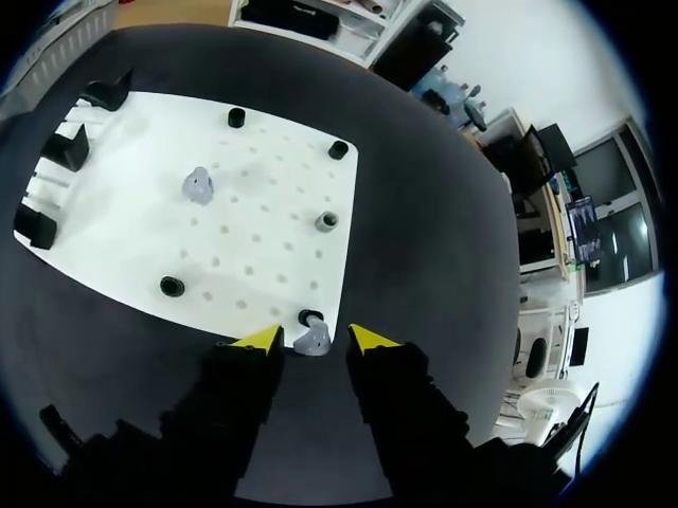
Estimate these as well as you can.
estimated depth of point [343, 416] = 130 mm
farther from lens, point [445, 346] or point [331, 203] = Point [445, 346]
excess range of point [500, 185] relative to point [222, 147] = 193 mm
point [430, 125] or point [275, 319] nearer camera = Point [275, 319]
